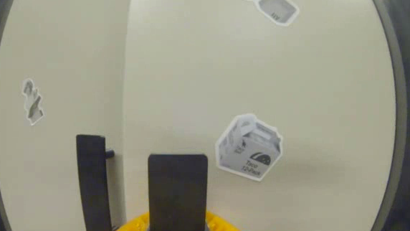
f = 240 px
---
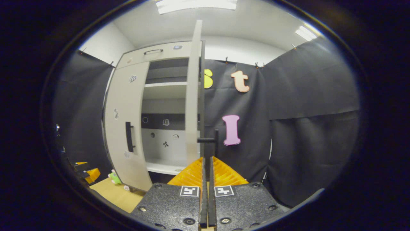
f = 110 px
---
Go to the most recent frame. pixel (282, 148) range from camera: 74.7 centimeters
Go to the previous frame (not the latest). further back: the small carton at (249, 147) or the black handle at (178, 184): the small carton
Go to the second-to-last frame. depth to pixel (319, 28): 15.1 centimeters
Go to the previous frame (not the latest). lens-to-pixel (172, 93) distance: 15.1 centimeters
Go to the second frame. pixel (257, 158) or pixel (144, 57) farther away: pixel (257, 158)
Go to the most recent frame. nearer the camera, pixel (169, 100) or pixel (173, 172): pixel (173, 172)
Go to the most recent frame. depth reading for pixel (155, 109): 64.6 centimeters
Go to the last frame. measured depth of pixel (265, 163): 91.3 centimeters
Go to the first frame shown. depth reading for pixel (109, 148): 21.2 centimeters
